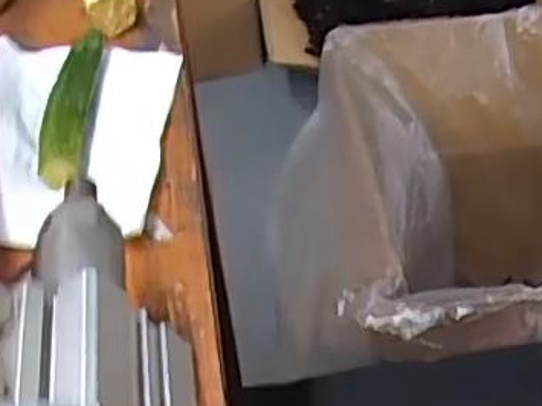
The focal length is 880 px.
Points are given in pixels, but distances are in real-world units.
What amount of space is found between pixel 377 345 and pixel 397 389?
18.8 cm

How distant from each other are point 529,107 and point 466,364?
1.795 ft

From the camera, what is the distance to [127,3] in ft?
1.534

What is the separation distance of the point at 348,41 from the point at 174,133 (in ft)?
1.646

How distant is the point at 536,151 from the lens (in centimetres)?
101.2

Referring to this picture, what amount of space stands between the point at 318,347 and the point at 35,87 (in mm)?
399

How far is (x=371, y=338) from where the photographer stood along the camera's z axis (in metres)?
0.677

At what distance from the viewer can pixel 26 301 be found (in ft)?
0.804

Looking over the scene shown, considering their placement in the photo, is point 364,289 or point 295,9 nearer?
point 364,289

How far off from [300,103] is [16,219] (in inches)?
43.84

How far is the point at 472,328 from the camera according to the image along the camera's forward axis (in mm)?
668

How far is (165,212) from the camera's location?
1.281 ft

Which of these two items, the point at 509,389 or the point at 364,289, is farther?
the point at 364,289

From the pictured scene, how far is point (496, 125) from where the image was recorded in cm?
97.2

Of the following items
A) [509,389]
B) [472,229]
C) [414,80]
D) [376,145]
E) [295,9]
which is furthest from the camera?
[295,9]

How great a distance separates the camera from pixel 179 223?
1.271 ft

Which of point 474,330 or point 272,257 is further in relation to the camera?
point 272,257

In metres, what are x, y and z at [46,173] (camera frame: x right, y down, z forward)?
(-0.098, -0.013, 0.396)

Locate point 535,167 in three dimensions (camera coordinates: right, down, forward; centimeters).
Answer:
(32.6, -4.4, 107.5)

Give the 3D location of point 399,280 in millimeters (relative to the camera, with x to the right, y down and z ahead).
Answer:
(103, 62, 705)

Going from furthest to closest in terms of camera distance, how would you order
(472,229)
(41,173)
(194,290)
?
(472,229), (41,173), (194,290)

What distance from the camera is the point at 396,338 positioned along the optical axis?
0.671 m

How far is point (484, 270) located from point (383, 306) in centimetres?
53.2
